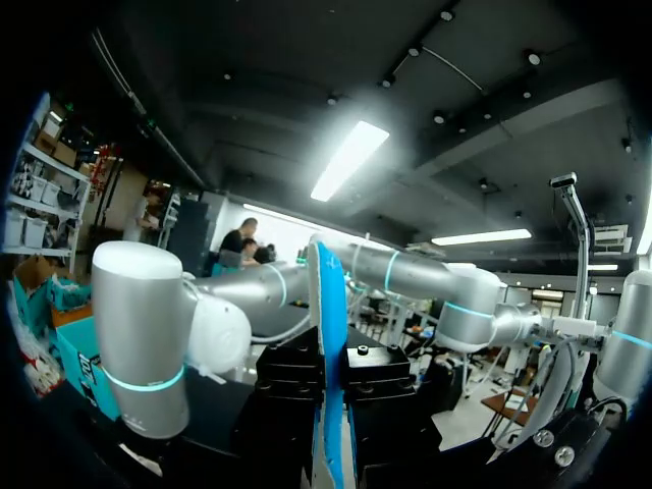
Q1. Please report the distance between the lens and pixel (218, 113). Report lengths in m. Reply in plain English.
A1. Estimated at 2.5 metres.

Q2. Please report the distance between the lens and pixel (265, 84). Report lengths in m. Reply in plain English.
A2. Estimated at 1.9 metres.

Q3. Please report the distance between the lens and pixel (487, 176). Report lengths in m. Reply in plain English.
A3. Estimated at 2.4 metres.

Q4. Please report the distance between the lens and pixel (202, 107). Report lengths in m. Reply in plain English.
A4. Estimated at 2.3 metres.

Q5. Please report the distance between the lens and pixel (372, 171). Report lengths in m. Reply in plain English.
A5. Estimated at 3.2 metres.

Q6. Please report the distance between the lens and pixel (318, 223). Report lengths in m. Reply in plain English.
A6. Estimated at 5.2 metres.

Q7. What distance is pixel (296, 182) from the camera at? Report lengths in m. Reply in plain English.
A7. The camera is 4.4 metres from pixel (296, 182).

